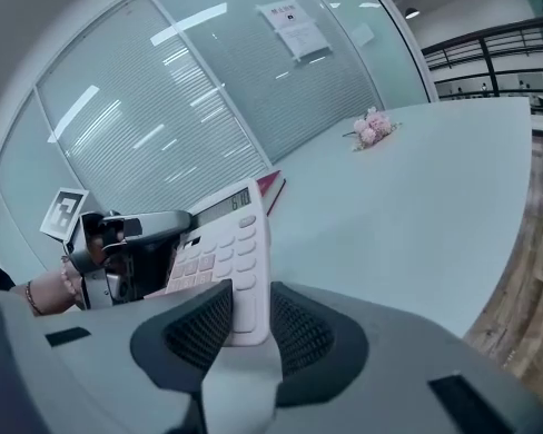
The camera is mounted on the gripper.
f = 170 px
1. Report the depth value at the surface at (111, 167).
764 mm
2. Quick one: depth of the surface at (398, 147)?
399 mm
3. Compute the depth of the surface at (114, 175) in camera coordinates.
785 mm
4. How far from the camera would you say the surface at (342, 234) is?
295 mm
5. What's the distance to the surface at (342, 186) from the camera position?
416 mm
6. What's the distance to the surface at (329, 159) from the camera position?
604 mm
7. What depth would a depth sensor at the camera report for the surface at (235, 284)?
114 mm
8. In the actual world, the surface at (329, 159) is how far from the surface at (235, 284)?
607 mm
